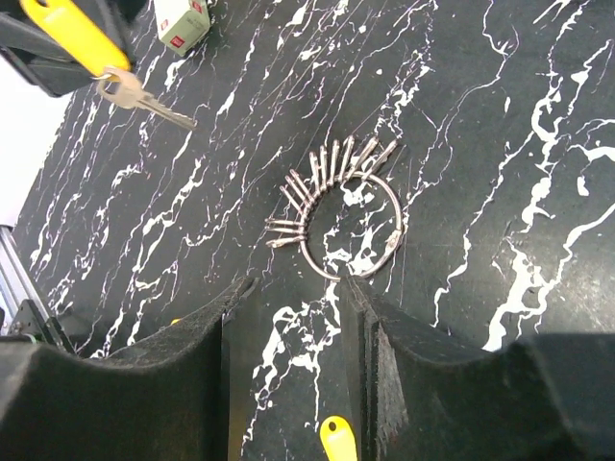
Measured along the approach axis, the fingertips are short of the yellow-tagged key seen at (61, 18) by 10.2 cm.
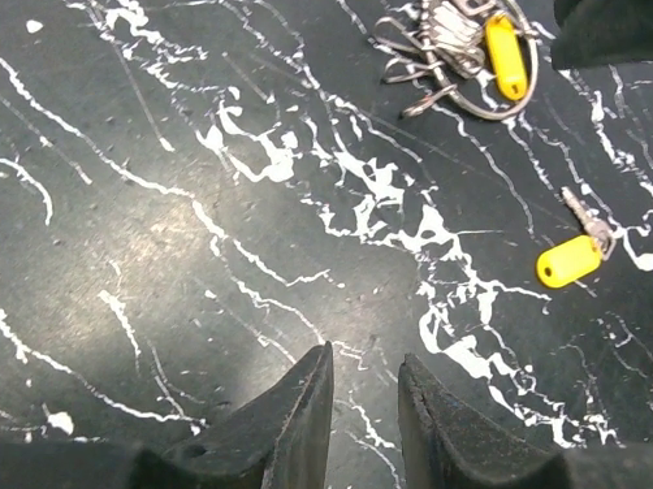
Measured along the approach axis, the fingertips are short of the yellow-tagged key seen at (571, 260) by 12.7 cm.
